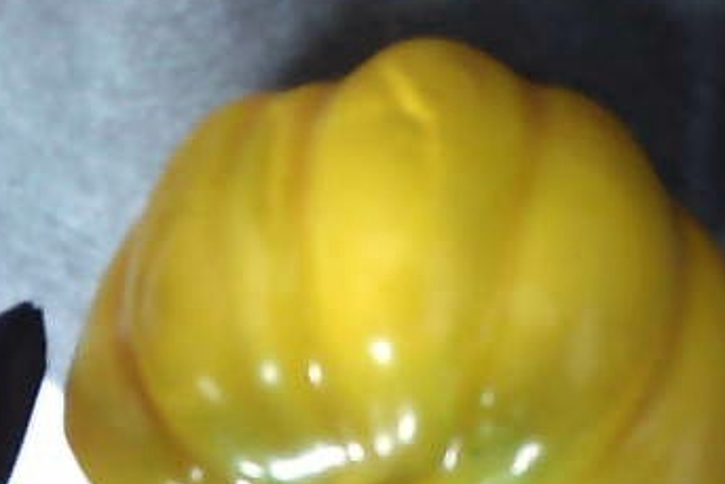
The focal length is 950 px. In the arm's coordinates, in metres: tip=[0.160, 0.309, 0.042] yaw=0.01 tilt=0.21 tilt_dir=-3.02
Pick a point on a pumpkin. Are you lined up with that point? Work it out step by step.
Pumpkin: pixel (421, 315)
Going straight down, the gripper lands at: (403, 331)
Error right in the picture ≈ 0.007 m
Error up in the picture ≈ 0.024 m
Picture right, in the arm's axes = (cos(yaw), sin(yaw)) = (cos(0.01), sin(0.01)) = (1.000, 0.010)
Picture up, in the arm's axes = (-sin(yaw), cos(yaw)) = (-0.010, 1.000)
Move = error right × picture right + error up × picture up = 0.007 × (1.000, 0.010) + 0.024 × (-0.010, 1.000) = (0.007, 0.024) m
Goal = tip + move = (0.160, 0.309) + (0.007, 0.024) = (0.167, 0.333) m
Distance to move = √(0.007² + 0.024²) = 0.025 m
Lined up (within 0.02 m)? 0.025 ≥ 0.02, so no
